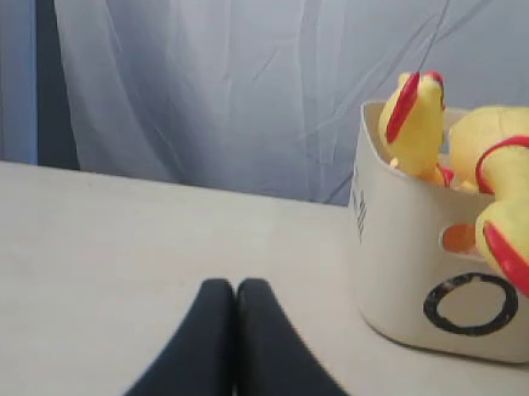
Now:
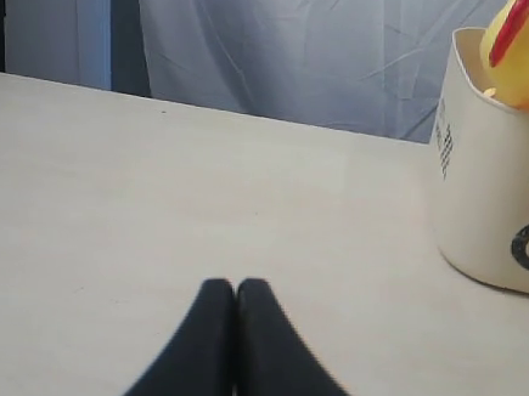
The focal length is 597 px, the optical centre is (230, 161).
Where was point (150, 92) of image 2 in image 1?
[77, 163]
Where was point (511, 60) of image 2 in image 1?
[404, 138]
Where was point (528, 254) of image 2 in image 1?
[439, 314]
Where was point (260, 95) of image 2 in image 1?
[189, 163]
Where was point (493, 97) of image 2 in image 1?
[396, 168]
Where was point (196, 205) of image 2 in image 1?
[123, 281]
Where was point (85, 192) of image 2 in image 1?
[7, 274]
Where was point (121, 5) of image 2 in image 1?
[47, 79]
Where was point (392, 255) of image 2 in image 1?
[316, 321]
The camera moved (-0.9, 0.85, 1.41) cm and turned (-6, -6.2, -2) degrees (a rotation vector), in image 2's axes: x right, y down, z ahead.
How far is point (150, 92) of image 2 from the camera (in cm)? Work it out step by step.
In image 1: (77, 163)
Lens distortion: small
With the camera's turn undone = (77, 163) rotated by (6, 6.2, 2) degrees = (145, 97)
Parallax in x = 145 - 150 = -5 px, too small to triangulate
Depth by eye: about 102.5 cm
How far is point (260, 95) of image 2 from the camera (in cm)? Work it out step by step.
In image 1: (189, 163)
Lens distortion: small
With the camera's turn undone = (189, 163) rotated by (6, 6.2, 2) degrees = (255, 100)
Parallax in x = 255 - 260 = -5 px, too small to triangulate
Depth by eye: about 89.3 cm
